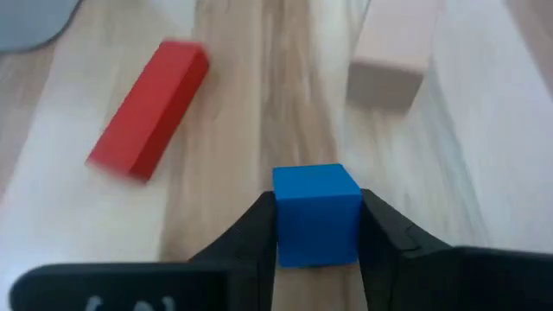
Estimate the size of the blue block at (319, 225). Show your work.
Physical size: about 3.3 cm
Edges: (316, 166), (322, 264)
Size in the image = sqrt((322 - 316)^2 + (264 - 166)^2) = 98 px
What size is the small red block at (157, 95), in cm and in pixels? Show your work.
Physical size: about 6.7 cm
Edges: (116, 172), (186, 42)
Size in the image = sqrt((186 - 116)^2 + (172 - 42)^2) = 148 px
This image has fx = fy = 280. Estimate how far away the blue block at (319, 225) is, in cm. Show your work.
Distance from the camera = focal length * physical size / size in the image = 280 * 3.3 / 98 = 9.4 cm
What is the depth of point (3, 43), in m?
0.17
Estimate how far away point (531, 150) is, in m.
0.10
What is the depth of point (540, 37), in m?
0.12
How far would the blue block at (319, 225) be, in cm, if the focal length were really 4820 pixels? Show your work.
Distance from the camera = focal length * physical size / size in the image = 4820 * 3.3 / 98 = 162.3 cm
